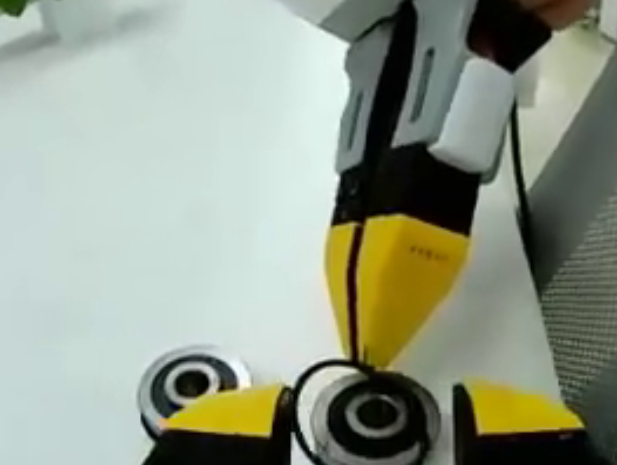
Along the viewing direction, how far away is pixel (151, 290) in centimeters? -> 23.8 cm
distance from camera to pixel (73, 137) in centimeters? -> 39.7 cm
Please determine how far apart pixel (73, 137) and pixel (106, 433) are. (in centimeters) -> 30.2 cm
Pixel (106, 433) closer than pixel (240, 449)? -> no
